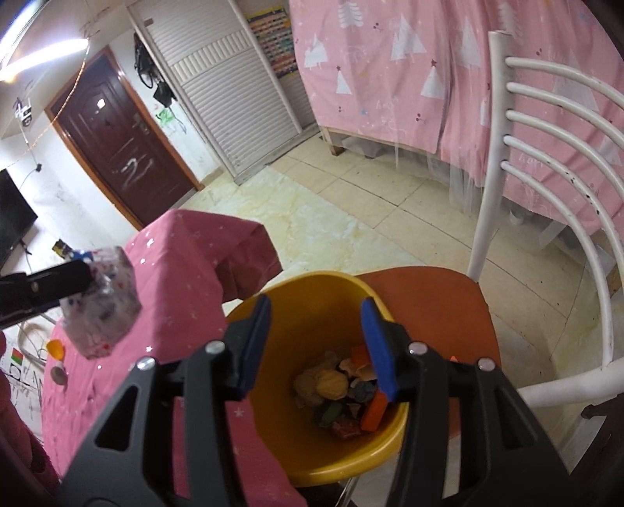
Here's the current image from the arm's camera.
- estimated depth of the point at column 415, row 351: 7 cm
- camera depth of the pink star-printed tabletop located at column 187, row 281: 24 cm
- camera-to-orange chair seat located at column 429, row 296 distance: 40 cm
- the bin located at column 312, row 312 distance from lens: 32 cm
- the point at column 506, row 345 camera depth: 59 cm
